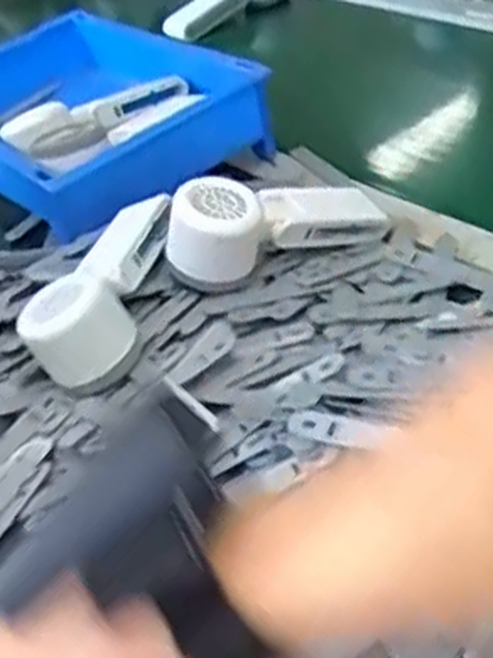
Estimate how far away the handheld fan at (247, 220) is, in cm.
64.6
